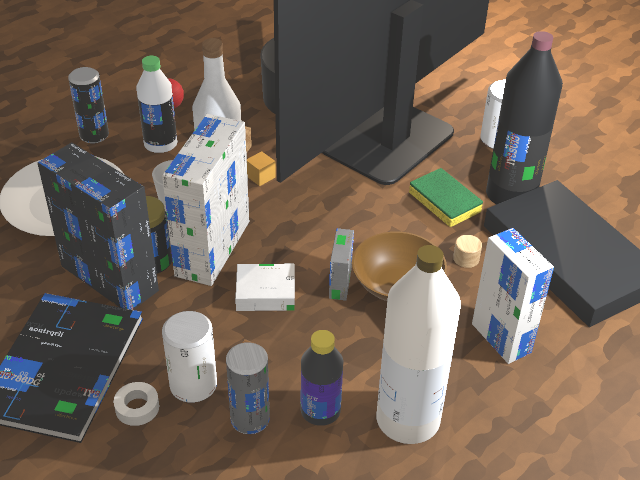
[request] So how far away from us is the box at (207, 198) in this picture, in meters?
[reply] 1.38 m
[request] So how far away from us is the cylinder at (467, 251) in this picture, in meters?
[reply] 1.50 m
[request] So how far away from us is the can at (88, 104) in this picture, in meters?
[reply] 1.68 m
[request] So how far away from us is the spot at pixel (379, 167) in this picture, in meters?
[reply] 1.69 m
